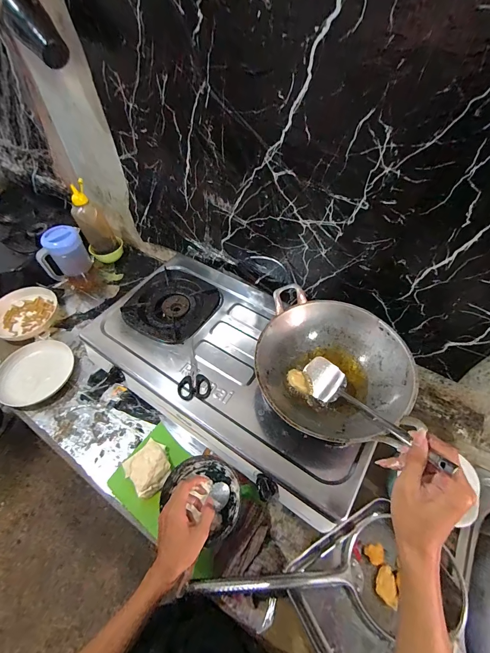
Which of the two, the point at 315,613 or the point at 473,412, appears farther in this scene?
the point at 473,412

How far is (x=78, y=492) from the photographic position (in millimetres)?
1238

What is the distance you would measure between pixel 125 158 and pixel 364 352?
77.6 cm

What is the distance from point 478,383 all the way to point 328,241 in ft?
1.46

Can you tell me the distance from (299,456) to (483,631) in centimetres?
37.8

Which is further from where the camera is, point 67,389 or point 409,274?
point 67,389

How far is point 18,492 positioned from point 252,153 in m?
1.56

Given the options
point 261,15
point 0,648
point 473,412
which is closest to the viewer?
point 261,15

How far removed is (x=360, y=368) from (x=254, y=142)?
49.2 cm

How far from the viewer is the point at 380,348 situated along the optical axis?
23.93 inches

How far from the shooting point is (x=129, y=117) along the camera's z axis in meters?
0.69

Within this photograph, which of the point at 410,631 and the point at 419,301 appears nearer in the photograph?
the point at 410,631

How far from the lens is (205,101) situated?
56.9 cm

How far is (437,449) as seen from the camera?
321 millimetres

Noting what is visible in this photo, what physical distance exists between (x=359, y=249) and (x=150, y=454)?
0.61 meters

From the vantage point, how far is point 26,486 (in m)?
1.26

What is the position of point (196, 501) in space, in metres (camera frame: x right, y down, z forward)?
(-0.087, 0.310, 0.528)

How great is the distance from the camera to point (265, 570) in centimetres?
50.2

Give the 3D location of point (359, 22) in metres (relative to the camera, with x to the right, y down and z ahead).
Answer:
(0.145, -0.388, 0.380)

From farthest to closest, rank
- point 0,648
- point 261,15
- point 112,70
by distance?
point 0,648
point 112,70
point 261,15

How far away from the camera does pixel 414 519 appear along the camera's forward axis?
0.32 meters

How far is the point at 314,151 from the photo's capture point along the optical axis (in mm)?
516

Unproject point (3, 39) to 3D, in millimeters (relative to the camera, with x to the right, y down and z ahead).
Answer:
(-582, -691, 718)
